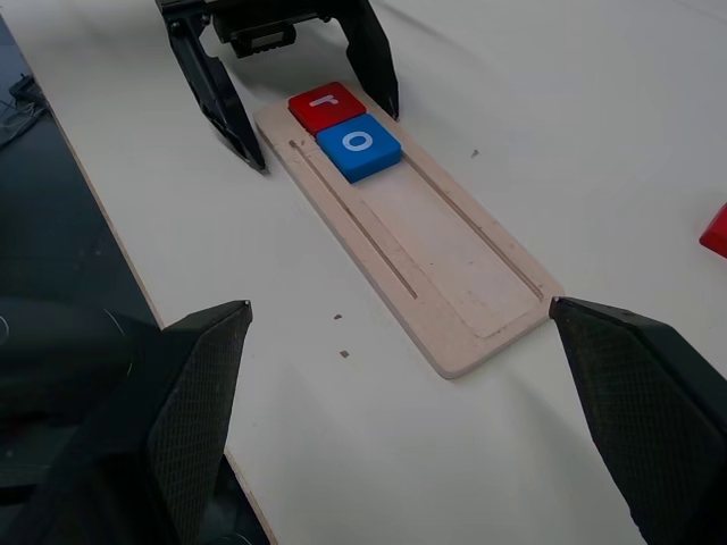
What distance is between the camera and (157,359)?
0.229ft

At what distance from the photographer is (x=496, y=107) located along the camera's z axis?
0.235 meters

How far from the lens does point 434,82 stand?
0.809 feet

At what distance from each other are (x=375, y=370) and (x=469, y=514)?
0.054 metres

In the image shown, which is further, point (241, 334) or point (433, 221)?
point (433, 221)

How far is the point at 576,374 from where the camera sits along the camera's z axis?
95 mm

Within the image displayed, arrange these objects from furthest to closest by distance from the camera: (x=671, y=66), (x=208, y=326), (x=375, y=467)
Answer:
(x=671, y=66) > (x=375, y=467) > (x=208, y=326)

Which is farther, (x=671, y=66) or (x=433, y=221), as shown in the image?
(x=671, y=66)

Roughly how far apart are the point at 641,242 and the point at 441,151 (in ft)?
0.317

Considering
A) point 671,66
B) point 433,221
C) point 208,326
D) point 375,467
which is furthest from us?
point 671,66

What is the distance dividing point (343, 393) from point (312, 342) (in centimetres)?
2.3

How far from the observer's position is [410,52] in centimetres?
26.0

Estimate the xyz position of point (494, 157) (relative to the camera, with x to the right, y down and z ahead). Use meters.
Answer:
(0.066, -0.056, 0.216)

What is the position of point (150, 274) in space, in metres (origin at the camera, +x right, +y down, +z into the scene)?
(-0.085, 0.001, 0.184)

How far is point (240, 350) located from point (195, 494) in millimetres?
35

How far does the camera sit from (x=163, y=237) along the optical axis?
0.193 metres

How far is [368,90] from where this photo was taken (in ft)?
0.799

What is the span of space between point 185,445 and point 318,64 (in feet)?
0.784

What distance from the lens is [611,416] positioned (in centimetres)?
8.0

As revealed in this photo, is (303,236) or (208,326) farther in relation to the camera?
(303,236)

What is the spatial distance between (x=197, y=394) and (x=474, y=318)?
118 millimetres

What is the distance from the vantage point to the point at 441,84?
0.805ft

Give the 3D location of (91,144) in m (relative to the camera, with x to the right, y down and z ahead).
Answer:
(-0.134, -0.065, 0.224)
